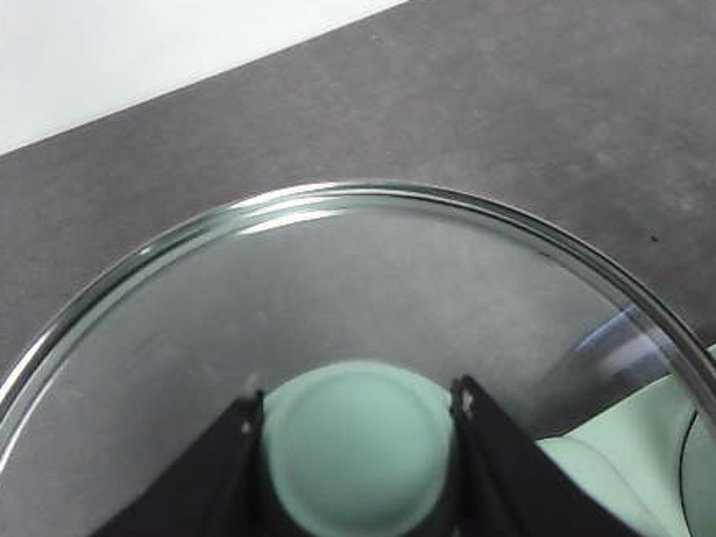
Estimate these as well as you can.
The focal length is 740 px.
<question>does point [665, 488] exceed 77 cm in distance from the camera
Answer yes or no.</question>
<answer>no</answer>
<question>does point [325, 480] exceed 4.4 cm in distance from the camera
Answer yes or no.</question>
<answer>yes</answer>
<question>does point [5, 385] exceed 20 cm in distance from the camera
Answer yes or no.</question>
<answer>no</answer>
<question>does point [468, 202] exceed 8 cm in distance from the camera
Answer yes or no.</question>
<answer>yes</answer>
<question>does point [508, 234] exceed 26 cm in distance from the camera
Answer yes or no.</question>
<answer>no</answer>
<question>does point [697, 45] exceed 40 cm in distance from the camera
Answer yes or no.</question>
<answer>yes</answer>
